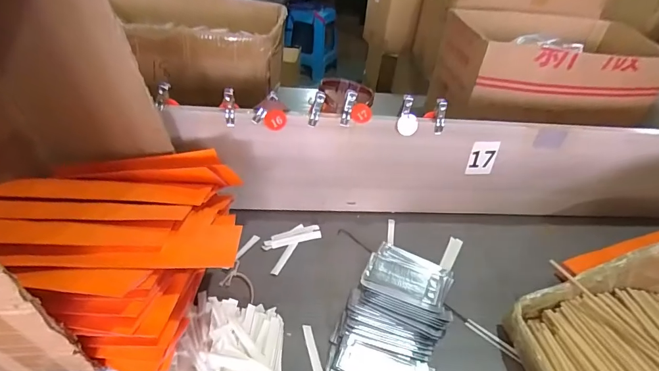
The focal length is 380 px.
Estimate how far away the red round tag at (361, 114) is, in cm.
64.4
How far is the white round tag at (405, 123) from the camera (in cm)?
65.1
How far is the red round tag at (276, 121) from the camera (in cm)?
62.4
